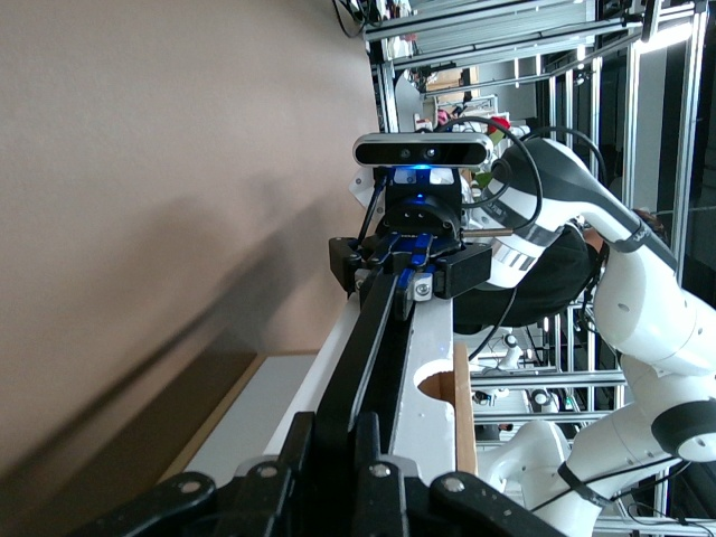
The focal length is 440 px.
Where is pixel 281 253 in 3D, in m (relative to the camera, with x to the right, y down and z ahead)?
(-0.097, -0.024, 0.526)

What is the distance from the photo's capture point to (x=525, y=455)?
87.1 cm

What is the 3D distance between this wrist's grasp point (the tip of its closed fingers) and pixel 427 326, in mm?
119

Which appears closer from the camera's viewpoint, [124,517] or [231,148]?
[124,517]

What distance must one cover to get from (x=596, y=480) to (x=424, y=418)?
2.393ft

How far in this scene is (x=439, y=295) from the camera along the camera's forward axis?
29.8 cm

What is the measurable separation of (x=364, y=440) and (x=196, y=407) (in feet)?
0.796

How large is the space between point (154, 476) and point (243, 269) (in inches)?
7.95

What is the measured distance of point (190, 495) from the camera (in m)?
0.106

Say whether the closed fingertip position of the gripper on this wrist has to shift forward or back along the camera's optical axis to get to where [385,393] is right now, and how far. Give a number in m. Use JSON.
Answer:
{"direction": "forward", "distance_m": 0.047}

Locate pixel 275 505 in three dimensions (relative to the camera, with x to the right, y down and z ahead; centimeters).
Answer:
(-2.0, 5.4, 10.0)

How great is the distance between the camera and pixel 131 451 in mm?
267

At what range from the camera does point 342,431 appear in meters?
0.146

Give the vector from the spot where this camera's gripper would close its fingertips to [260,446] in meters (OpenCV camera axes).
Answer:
(-0.064, 0.064, 0.151)

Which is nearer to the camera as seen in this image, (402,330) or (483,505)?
(483,505)

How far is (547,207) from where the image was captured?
47.7cm

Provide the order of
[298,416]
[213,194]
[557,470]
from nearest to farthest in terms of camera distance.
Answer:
[298,416]
[213,194]
[557,470]

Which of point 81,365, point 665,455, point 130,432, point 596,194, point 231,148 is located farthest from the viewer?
point 665,455

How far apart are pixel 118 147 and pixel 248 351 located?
22.2 centimetres

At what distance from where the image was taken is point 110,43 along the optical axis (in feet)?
0.917

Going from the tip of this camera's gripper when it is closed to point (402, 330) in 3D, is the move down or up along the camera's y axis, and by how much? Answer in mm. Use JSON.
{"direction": "up", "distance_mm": 28}

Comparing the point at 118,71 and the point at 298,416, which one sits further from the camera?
the point at 118,71

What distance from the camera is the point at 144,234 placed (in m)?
0.297

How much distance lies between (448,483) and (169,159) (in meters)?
0.311

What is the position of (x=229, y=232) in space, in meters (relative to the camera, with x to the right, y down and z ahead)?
(-0.124, -0.039, 0.410)

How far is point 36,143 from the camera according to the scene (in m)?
0.223

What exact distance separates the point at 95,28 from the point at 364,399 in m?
0.279
